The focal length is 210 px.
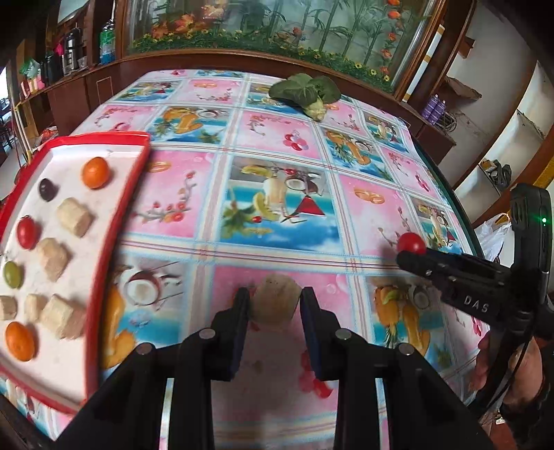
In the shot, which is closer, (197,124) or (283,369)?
(283,369)

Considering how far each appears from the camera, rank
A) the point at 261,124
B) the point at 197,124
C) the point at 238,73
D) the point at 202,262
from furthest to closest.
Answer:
the point at 238,73, the point at 261,124, the point at 197,124, the point at 202,262

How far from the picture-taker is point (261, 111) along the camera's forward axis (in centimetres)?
33.6

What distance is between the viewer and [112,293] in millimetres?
132

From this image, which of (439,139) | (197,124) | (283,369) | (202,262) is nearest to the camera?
(283,369)

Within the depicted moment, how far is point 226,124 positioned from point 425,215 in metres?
0.353

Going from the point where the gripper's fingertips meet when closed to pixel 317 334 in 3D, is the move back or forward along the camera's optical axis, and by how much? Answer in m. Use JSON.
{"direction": "back", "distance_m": 0.053}

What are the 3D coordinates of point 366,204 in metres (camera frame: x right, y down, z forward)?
(0.121, -0.044, 0.256)

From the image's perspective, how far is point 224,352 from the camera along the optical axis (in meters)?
0.071

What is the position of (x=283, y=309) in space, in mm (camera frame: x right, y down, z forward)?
(5, 37, 106)

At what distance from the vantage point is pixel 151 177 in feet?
0.663

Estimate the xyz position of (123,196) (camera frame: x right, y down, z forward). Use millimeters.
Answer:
(-132, -37, 150)

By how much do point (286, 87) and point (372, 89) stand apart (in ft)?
3.365

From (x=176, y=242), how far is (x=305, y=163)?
0.190 meters

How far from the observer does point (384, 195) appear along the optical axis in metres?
0.280

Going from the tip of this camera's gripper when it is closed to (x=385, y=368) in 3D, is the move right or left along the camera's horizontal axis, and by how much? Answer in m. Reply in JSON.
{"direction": "right", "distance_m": 0.042}

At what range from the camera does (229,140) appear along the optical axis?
0.264 m

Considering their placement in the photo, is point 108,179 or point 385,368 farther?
point 108,179

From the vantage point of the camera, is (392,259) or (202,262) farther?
(392,259)

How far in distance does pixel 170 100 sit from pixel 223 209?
0.296m

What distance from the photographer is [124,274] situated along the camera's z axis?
0.469 ft

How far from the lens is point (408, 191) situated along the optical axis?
1.023 ft

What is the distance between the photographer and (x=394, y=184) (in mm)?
307

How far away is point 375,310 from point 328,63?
1.308 meters

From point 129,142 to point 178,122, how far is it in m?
0.098

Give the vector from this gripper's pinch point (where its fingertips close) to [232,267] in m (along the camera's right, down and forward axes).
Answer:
(-0.034, -0.011, 0.041)

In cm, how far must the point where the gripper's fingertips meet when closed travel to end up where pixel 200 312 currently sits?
6.0
